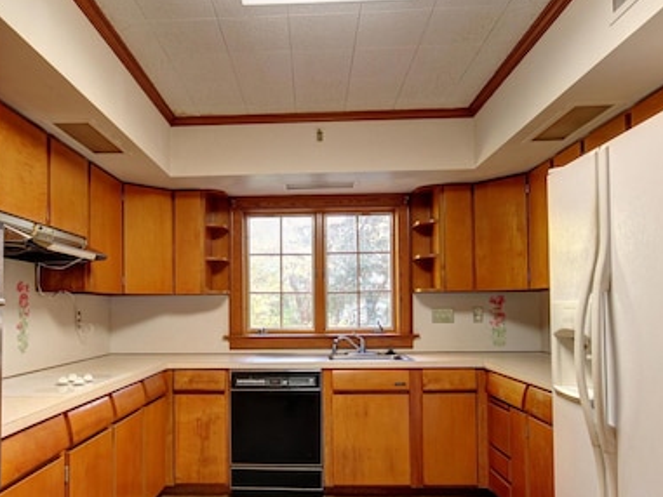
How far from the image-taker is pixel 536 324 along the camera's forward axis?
3.94 m

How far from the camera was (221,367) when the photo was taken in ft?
10.6

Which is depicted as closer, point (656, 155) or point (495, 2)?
point (656, 155)

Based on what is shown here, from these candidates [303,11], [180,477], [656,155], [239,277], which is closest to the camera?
[656,155]

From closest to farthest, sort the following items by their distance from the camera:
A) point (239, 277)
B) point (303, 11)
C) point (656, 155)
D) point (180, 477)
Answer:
point (656, 155), point (303, 11), point (180, 477), point (239, 277)

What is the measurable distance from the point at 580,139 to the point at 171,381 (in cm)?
273

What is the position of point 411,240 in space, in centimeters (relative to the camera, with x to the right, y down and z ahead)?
(59, -5, 397)

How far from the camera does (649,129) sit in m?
1.29

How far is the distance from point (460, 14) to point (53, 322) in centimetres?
262

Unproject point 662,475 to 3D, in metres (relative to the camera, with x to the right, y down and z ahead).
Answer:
(0.75, 0.52, 1.22)

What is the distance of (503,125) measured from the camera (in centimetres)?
287

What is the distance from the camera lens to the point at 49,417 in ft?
5.55

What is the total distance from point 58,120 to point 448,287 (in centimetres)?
258

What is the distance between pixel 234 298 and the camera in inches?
153

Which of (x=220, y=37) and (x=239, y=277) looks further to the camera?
(x=239, y=277)

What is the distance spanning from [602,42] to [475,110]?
1361 millimetres

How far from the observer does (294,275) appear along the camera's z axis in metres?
3.99

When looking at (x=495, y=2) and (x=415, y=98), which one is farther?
(x=415, y=98)

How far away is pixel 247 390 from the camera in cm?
322

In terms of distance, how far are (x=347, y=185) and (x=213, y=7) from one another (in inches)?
68.1

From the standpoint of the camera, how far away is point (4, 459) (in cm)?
139

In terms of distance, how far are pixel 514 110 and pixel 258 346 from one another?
92.6 inches

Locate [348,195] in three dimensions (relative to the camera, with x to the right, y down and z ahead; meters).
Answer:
(0.12, -0.39, 3.97)
